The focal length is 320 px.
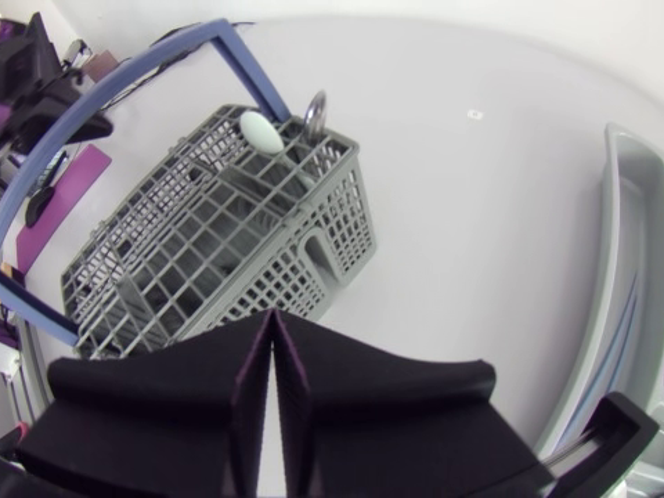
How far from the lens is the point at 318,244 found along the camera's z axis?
0.681 ft

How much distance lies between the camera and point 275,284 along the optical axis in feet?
0.64

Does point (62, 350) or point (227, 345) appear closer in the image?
point (227, 345)

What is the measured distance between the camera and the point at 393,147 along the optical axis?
33.2cm

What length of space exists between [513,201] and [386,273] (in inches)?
5.68

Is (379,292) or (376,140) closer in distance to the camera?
(379,292)

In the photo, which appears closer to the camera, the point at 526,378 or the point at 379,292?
the point at 526,378

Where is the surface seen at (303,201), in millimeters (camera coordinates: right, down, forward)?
(-16, -28, 181)

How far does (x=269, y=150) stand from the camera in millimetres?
204

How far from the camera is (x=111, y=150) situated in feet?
1.80

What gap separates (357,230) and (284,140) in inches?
3.30

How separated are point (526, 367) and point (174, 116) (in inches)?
25.90

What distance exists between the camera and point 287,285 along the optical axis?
0.20m

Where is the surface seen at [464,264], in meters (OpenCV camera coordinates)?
(0.112, 0.014, 0.248)

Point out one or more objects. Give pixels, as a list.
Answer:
- basket [215, 237]

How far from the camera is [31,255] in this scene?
446mm

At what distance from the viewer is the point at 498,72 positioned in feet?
1.18

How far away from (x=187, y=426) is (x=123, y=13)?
1745 mm
